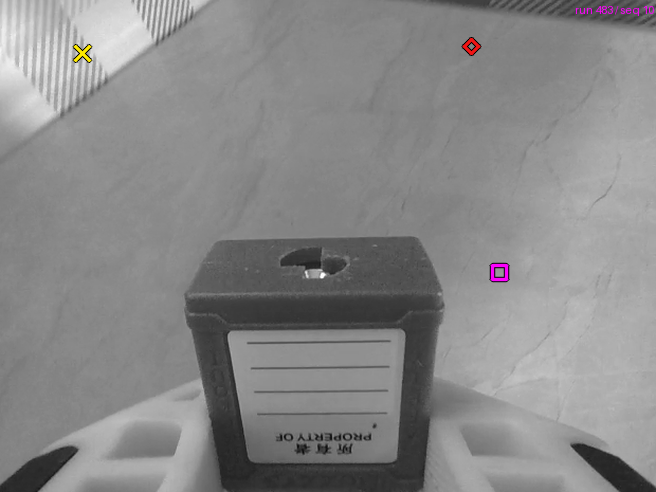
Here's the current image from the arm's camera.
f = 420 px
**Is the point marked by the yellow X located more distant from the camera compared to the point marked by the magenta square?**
Yep.

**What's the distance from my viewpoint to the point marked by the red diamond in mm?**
~457 mm.

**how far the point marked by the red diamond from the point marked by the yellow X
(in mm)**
~482 mm.

